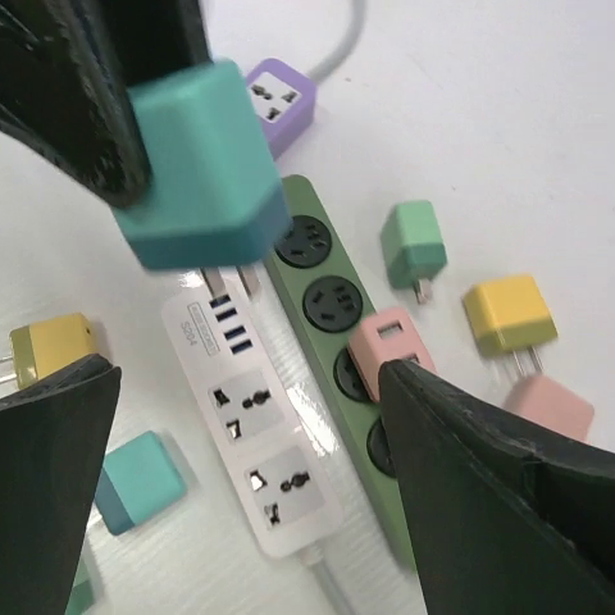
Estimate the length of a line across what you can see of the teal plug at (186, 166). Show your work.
Actual size ≈ 4.5 cm
Edge pixels: (156, 81), (221, 265)
Apparent size = √((221 − 156)² + (265 − 81)²) = 195 px
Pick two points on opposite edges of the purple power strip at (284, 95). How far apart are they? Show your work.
Actual size ≈ 5.7 cm
Edge pixels: (270, 59), (299, 134)
Apparent size = √((299 − 270)² + (134 − 59)²) = 80 px
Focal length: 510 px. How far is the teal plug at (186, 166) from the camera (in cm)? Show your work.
Depth = focal length × actual size ÷ apparent size = 510 × 4.5 ÷ 195 = 11.8 cm
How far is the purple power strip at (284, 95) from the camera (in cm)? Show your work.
Depth = focal length × actual size ÷ apparent size = 510 × 5.7 ÷ 80 = 36.3 cm
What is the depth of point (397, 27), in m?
0.412
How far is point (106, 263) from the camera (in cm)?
34.5
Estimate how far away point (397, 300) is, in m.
0.336
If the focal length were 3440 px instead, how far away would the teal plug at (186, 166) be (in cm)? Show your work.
Depth = focal length × actual size ÷ apparent size = 3440 × 4.5 ÷ 195 = 79.4 cm
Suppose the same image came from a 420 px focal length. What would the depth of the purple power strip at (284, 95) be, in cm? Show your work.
Depth = focal length × actual size ÷ apparent size = 420 × 5.7 ÷ 80 = 29.9 cm
